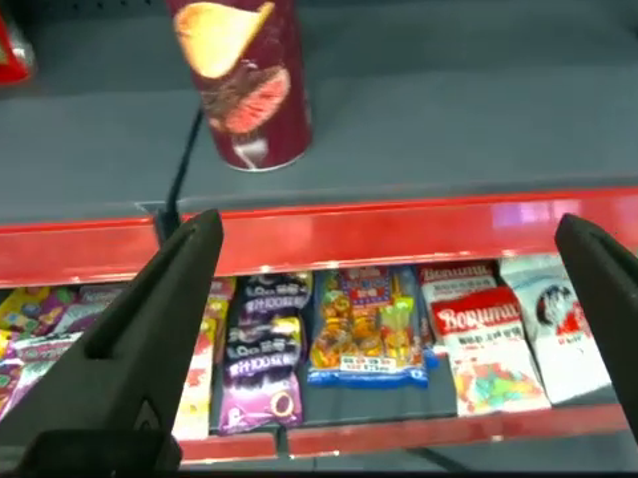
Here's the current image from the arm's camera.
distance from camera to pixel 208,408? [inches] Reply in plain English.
Relative to the camera, pixel 208,408 sits at a depth of 23.1 inches.

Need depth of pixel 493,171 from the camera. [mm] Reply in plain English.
The distance between the lens and pixel 493,171 is 259 millimetres.

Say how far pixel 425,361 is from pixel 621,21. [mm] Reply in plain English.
Pixel 425,361 and pixel 621,21 sit about 451 millimetres from each other.

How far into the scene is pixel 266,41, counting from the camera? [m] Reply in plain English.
Pixel 266,41 has a depth from the camera of 0.223 metres.

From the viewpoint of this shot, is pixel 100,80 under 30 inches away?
yes

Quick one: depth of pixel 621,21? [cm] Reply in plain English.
The depth of pixel 621,21 is 38.4 centimetres.

